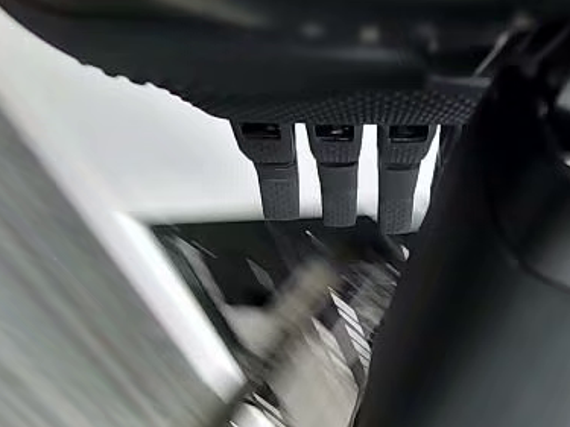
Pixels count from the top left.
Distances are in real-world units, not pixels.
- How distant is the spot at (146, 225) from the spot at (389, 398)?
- 595 millimeters.
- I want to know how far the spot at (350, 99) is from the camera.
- 65 millimeters.
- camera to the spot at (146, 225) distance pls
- 630 millimeters.
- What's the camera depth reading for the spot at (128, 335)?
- 769 millimeters.
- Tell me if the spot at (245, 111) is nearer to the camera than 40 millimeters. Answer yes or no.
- No.
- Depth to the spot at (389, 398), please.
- 66 millimeters.
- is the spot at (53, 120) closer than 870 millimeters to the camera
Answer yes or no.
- Yes.
